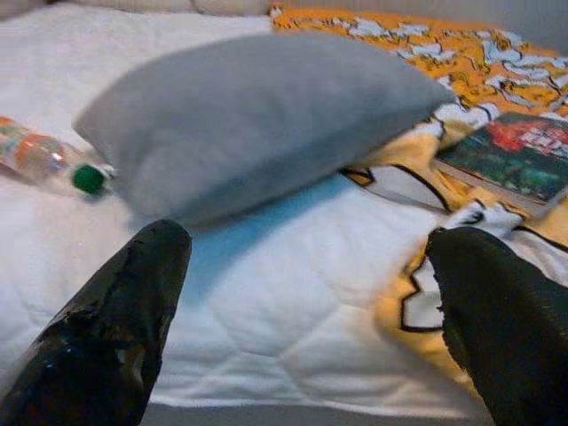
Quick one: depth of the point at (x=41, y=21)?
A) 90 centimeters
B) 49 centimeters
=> A
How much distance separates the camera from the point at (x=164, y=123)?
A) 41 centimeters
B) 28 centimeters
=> B
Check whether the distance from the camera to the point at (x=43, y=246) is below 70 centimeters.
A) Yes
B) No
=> A
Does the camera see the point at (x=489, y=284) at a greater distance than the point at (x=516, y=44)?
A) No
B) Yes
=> A
